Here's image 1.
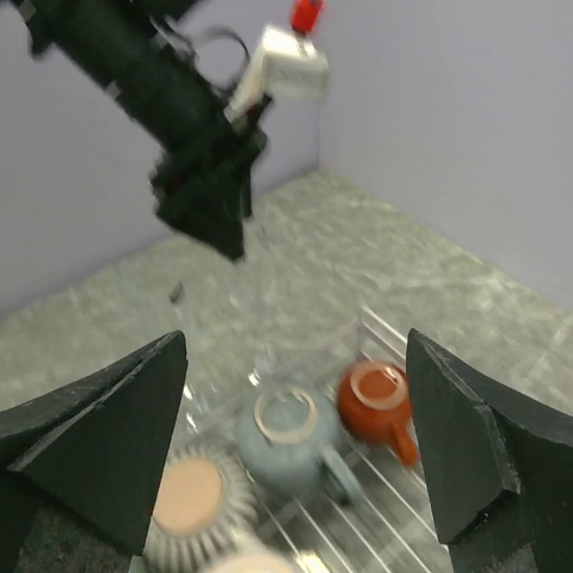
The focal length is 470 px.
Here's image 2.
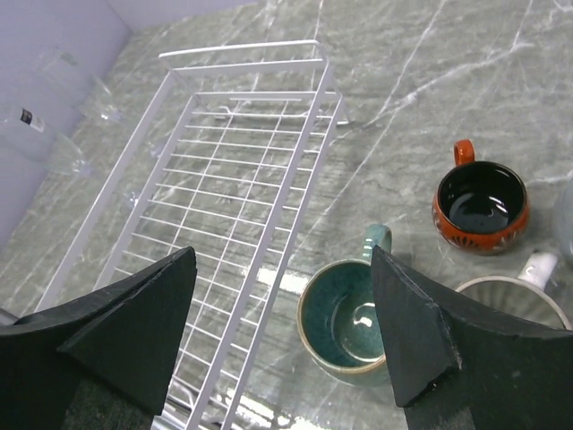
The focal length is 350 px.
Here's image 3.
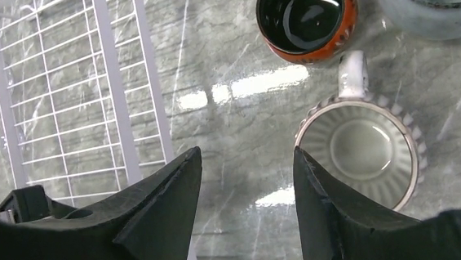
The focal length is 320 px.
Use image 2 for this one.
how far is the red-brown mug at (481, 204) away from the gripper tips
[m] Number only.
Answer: 0.279
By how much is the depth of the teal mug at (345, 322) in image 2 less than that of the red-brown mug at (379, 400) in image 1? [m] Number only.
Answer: 0.087
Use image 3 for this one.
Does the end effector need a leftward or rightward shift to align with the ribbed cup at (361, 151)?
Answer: right
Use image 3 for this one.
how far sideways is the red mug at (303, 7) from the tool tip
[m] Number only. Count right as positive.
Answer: 0.047
